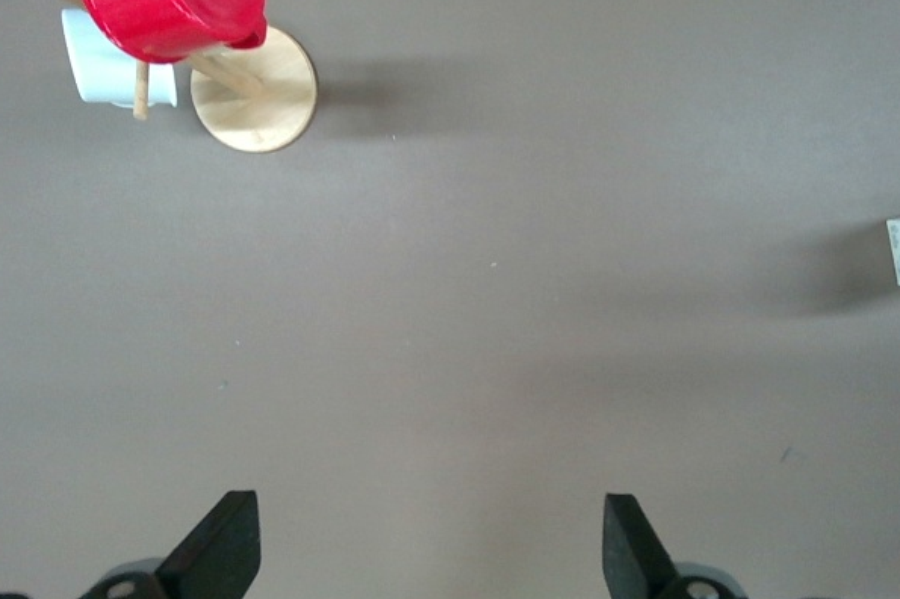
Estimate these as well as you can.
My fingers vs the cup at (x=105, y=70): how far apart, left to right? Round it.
From here, 25 cm left.

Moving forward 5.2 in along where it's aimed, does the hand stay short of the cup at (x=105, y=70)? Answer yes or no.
yes

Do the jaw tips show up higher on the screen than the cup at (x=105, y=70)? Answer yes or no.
No.

